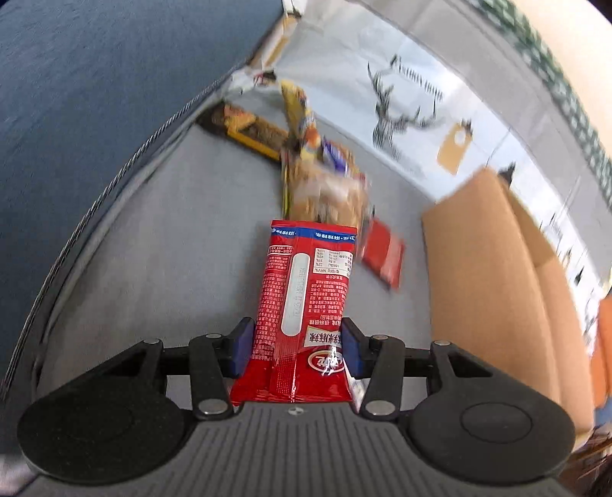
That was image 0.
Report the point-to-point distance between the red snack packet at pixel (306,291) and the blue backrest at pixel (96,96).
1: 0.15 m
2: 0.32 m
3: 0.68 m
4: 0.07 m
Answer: 1
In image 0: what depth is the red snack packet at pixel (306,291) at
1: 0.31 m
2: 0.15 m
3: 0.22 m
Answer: 2
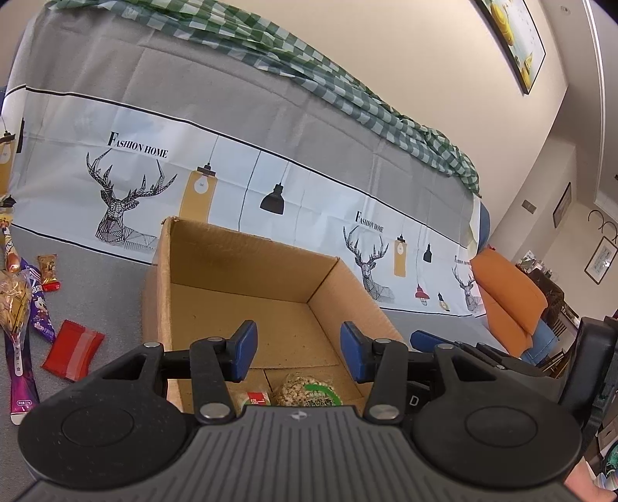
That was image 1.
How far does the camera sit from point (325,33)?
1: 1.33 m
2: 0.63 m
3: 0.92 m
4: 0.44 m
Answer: 2
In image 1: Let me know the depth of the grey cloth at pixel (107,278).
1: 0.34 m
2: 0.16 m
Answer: 1
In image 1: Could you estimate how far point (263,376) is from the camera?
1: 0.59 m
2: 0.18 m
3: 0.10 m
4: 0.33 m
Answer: 4
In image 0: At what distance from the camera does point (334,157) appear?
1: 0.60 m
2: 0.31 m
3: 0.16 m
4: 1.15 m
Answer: 2
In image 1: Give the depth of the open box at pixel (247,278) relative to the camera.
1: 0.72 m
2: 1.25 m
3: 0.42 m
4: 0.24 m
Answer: 3
